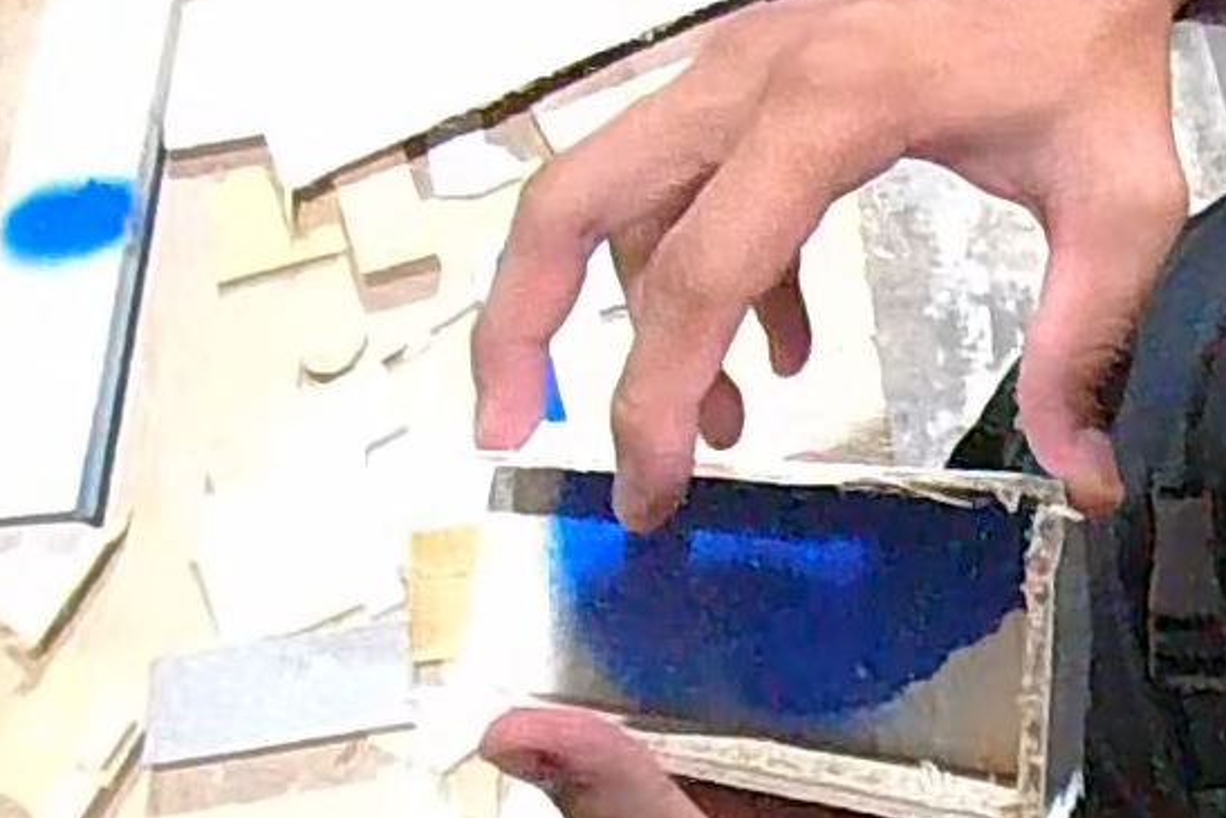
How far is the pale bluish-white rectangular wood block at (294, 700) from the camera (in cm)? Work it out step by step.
Edge pixels: (145, 717), (413, 668)
Actual size ≈ 12.5 cm
Size in the image = √((413 - 145)² + (717 - 668)²) = 272 px
Focal length ≈ 1330 px
Distance = focal length · actual size / size in the image = 1330 · 12.5 / 272 = 61.1 cm
